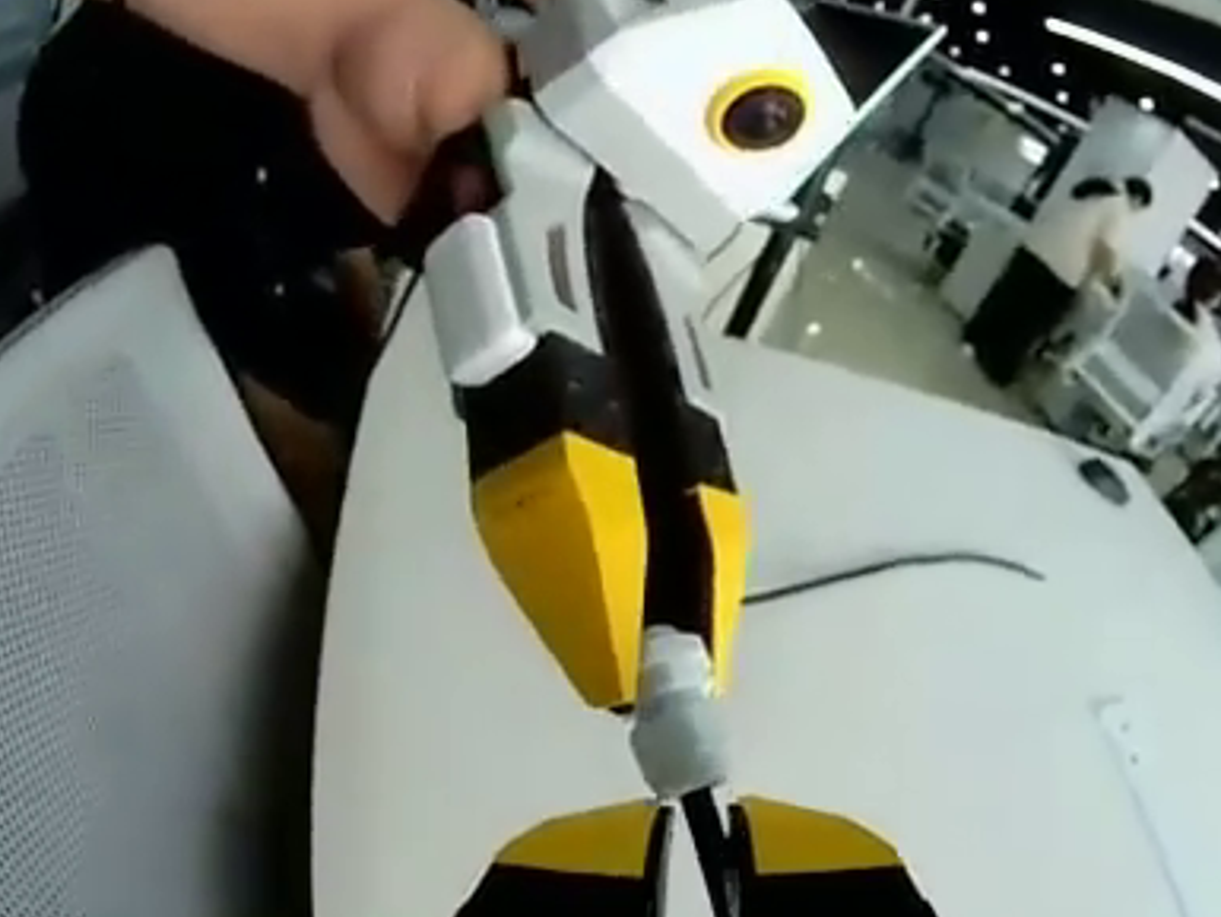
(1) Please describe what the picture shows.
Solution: The picture shows yellow-and-black grippers meeting at a small pale grey fitting with a dark cable above a white surface, with a person's arm close by and people in a bright room behind.
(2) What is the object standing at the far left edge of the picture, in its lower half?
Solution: It is a pale grey panel with a fine mesh texture, which resembles the back of a chair.
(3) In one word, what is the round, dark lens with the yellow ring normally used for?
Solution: Imaging
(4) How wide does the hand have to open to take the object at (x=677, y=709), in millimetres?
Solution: 15 mm
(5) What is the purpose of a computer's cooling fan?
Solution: To remove excess heat
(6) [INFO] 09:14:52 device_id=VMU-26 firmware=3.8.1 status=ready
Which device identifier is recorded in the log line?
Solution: The recorded device identifier is VMU-26.
